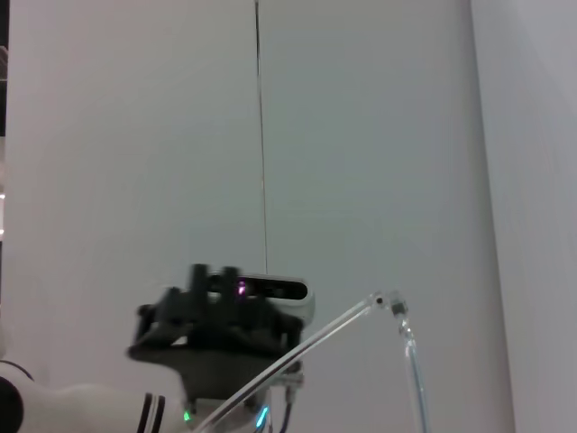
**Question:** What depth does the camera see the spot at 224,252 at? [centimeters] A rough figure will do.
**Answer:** 84 centimeters.

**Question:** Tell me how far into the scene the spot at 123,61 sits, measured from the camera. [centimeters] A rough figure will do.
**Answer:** 86 centimeters.

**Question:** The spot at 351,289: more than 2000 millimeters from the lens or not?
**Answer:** No.

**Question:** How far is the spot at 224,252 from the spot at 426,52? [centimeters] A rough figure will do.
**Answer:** 48 centimeters.

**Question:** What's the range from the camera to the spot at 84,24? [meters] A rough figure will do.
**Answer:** 0.86 meters.

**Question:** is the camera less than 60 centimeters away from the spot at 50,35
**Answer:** No.

